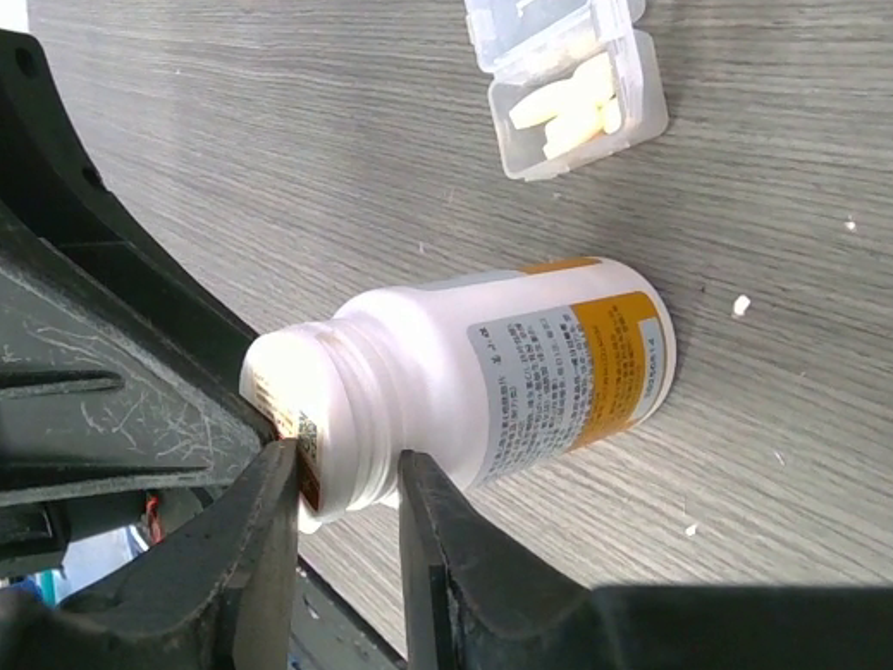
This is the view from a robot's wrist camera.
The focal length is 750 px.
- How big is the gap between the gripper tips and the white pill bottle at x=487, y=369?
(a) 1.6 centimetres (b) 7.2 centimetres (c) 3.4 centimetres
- c
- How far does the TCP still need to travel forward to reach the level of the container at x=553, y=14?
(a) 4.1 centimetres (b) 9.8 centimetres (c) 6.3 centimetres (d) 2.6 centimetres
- b
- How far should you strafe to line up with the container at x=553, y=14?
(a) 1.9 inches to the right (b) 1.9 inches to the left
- a
